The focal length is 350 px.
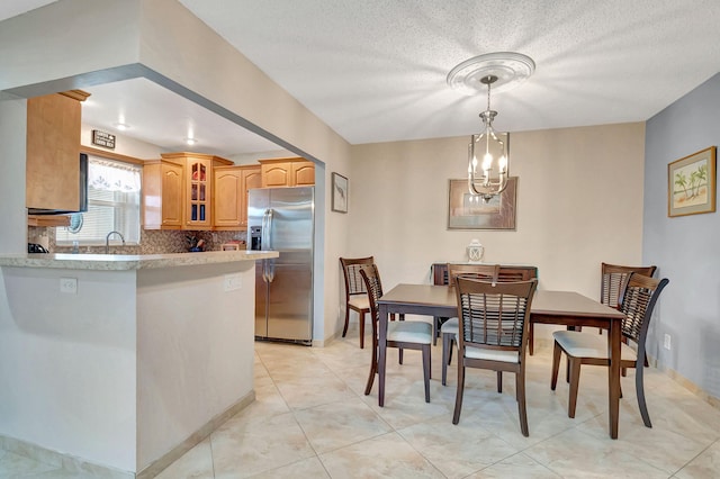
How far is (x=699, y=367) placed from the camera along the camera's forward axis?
2717mm

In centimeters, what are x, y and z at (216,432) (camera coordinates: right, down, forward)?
(-86, 116, 212)

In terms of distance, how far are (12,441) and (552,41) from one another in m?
3.87

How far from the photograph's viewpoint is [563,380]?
9.78 ft

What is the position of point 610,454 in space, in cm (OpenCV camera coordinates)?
(138, 118, 194)

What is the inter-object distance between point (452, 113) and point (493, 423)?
2.71m

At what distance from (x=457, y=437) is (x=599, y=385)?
1604 mm

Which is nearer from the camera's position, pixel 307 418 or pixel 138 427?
pixel 138 427

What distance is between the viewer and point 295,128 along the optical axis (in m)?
3.18

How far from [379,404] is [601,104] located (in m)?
3.25

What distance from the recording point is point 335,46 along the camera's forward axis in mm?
2314

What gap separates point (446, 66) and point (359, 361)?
2.67 m

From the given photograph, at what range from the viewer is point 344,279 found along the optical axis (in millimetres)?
4230

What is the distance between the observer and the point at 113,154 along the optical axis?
4.15 m

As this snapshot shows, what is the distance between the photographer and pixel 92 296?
1714 millimetres

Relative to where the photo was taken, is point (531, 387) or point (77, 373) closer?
point (77, 373)

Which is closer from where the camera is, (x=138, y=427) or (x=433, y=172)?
(x=138, y=427)

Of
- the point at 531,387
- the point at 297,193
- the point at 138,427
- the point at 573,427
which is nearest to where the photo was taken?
the point at 138,427

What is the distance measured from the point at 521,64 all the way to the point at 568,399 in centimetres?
239

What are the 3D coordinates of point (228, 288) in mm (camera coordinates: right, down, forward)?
(-859, 321, 2307)

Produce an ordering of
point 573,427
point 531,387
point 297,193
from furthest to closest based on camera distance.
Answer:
1. point 297,193
2. point 531,387
3. point 573,427

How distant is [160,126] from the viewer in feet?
12.8

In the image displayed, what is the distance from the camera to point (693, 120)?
2887mm
